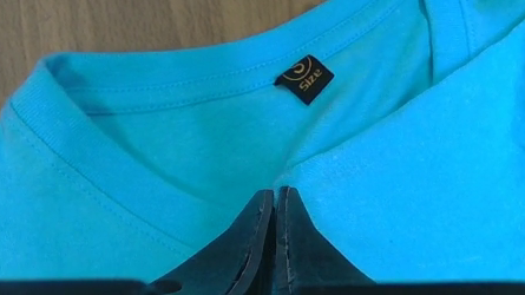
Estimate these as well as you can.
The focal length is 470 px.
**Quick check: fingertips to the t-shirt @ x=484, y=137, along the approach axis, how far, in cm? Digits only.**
3.6

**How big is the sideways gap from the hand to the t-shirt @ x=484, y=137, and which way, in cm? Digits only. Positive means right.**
+8.0

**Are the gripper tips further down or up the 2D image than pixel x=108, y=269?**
up

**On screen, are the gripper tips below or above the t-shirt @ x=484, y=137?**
below

